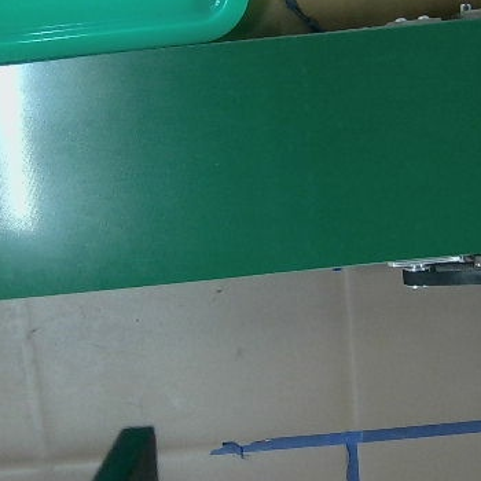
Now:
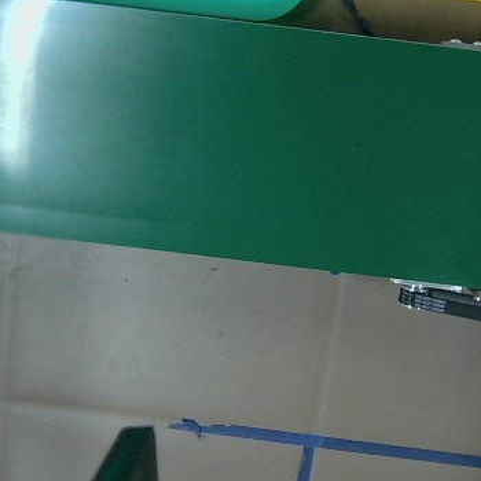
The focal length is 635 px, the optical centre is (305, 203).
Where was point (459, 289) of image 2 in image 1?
[459, 258]
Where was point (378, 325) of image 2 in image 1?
[392, 310]
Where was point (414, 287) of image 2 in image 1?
[415, 267]
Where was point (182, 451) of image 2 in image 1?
[228, 474]
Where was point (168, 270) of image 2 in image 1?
[176, 301]
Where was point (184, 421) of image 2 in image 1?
[225, 444]
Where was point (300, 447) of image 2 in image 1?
[343, 446]
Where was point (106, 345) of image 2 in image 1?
[133, 387]
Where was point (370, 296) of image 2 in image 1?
[377, 284]
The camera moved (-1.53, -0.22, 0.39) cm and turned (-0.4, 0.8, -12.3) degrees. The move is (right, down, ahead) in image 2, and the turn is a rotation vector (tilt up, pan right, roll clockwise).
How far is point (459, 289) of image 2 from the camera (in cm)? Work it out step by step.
Same point in image 1: (459, 258)
Lens distortion: small
With the camera's turn undone = (459, 258) rotated by (0.4, -0.8, 12.3) degrees = (435, 284)
Disparity in x = 435 − 459 = -24 px
Pixels from centre = 435 − 305 = 130 px
Depth = (focal length × move right − pixels from centre × move ahead) / disparity = (635 × (-1.53) − 130 × 0.39) / (-24) = (-971.55 − 50.7) / (-24) = -1022.25 / (-24) = 42.6 cm
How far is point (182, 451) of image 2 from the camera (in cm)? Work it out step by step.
Same point in image 1: (228, 474)
Lens distortion: small
With the camera's turn undone = (228, 474) rotated by (0.4, -0.8, 12.3) degrees = (164, 446)
Disparity in x = 164 − 182 = -18 px
Pixels from centre = 164 − 305 = -141 px
Depth = (focal length × move right − pixels from centre × move ahead) / disparity = (635 × (-1.53) − (-141) × 0.39) / (-18) = (-971.55 − (-54.99)) / (-18) = -916.56 / (-18) = 50.9 cm
